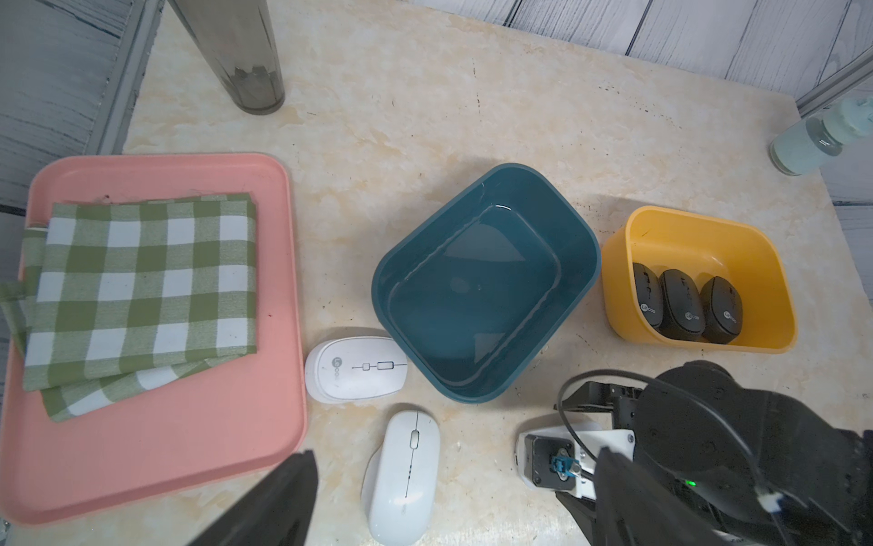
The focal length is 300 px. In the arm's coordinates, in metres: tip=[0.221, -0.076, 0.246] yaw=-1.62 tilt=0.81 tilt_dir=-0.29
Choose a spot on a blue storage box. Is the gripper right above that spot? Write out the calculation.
Blue storage box: at (483, 283)
Where the gripper would land: (390, 410)
Error right in the image ≈ 0.104 m
Error up in the image ≈ 0.133 m
Image right, in the arm's axes = (cos(yaw), sin(yaw)) = (cos(-1.62), sin(-1.62)) = (-0.049, -0.999)
Image up, in the arm's axes = (-sin(yaw), cos(yaw)) = (0.999, -0.049)
Move = error right × image right + error up × image up = 0.104 × (-0.049, -0.999) + 0.133 × (0.999, -0.049) = (0.128, -0.110) m
Target = tip + move = (0.221, -0.076) + (0.128, -0.110) = (0.349, -0.186) m
Distance to move = √(0.128² + (-0.110)²) = 0.169 m
Lined up (within 0.02 m)? 0.169 ≥ 0.02, so no
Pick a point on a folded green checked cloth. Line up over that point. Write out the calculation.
Folded green checked cloth: at (137, 287)
Where the gripper would land: (390, 410)
Error right in the image ≈ -0.230 m
Error up in the image ≈ 0.103 m
Image right, in the arm's axes = (cos(yaw), sin(yaw)) = (cos(-1.62), sin(-1.62)) = (-0.049, -0.999)
Image up, in the arm's axes = (-sin(yaw), cos(yaw)) = (0.999, -0.049)
Move = error right × image right + error up × image up = -0.230 × (-0.049, -0.999) + 0.103 × (0.999, -0.049) = (0.114, 0.225) m
Target = tip + move = (0.221, -0.076) + (0.114, 0.225) = (0.335, 0.149) m
Distance to move = √(0.114² + 0.225²) = 0.252 m
Lined up before the move (within 0.02 m)? 0.252 ≥ 0.02, so no
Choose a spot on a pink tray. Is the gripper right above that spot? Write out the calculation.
Pink tray: at (155, 449)
Where the gripper would land: (390, 410)
Error right in the image ≈ -0.199 m
Error up in the image ≈ -0.025 m
Image right, in the arm's axes = (cos(yaw), sin(yaw)) = (cos(-1.62), sin(-1.62)) = (-0.049, -0.999)
Image up, in the arm's axes = (-sin(yaw), cos(yaw)) = (0.999, -0.049)
Move = error right × image right + error up × image up = -0.199 × (-0.049, -0.999) + (-0.025) × (0.999, -0.049) = (-0.015, 0.200) m
Target = tip + move = (0.221, -0.076) + (-0.015, 0.200) = (0.206, 0.124) m
Distance to move = √((-0.015)² + 0.200²) = 0.201 m
Lined up (within 0.02 m)? 0.201 ≥ 0.02, so no
